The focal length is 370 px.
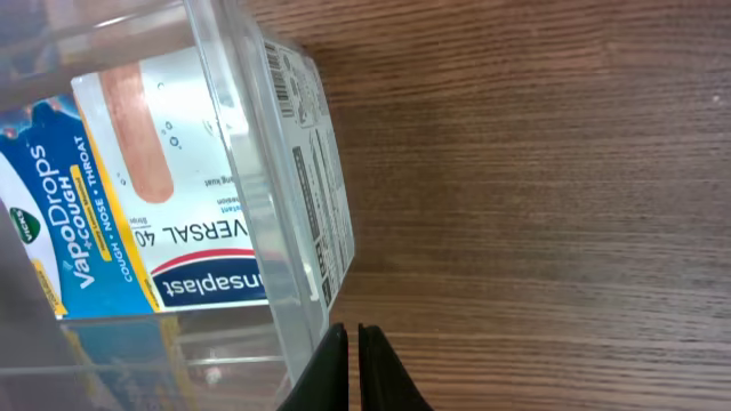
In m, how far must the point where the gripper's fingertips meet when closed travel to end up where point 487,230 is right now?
0.102

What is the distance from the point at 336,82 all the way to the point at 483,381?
0.171 m

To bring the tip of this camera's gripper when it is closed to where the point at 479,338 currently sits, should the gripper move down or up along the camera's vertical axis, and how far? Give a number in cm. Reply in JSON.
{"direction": "down", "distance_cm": 3.4}

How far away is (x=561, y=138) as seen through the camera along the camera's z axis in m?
0.158

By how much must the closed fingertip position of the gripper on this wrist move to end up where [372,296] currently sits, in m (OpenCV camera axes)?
(0.006, 0.014, 0.101)

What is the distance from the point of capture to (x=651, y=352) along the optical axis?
174 mm

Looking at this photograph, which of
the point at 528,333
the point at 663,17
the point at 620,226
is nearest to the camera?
the point at 663,17

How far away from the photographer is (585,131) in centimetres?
15.5

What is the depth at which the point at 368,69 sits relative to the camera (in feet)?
0.545

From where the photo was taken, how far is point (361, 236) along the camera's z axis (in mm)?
188

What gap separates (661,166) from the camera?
15.3 centimetres

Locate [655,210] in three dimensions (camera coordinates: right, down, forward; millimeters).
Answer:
(126, 3, 158)

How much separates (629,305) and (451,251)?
0.278 feet

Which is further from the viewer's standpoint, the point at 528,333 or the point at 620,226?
the point at 528,333

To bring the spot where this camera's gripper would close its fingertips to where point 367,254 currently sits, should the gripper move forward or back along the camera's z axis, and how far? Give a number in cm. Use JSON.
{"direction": "forward", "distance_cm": 9.5}

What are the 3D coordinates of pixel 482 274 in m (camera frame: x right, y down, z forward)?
(0.059, 0.034, 0.181)

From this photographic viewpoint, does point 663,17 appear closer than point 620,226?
Yes

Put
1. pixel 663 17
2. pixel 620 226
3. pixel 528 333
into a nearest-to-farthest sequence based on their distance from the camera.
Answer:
1. pixel 663 17
2. pixel 620 226
3. pixel 528 333

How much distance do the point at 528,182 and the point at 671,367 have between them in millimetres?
113

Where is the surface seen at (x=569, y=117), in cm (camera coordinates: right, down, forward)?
(8.7, -3.7, 15.5)

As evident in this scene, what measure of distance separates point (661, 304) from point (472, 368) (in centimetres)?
9.3

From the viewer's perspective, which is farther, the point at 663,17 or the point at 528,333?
the point at 528,333

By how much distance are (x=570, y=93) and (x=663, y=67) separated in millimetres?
34

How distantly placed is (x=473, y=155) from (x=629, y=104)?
6.4 centimetres

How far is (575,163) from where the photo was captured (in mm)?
159

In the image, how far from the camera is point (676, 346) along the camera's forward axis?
171 mm

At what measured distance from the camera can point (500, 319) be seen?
0.606 feet
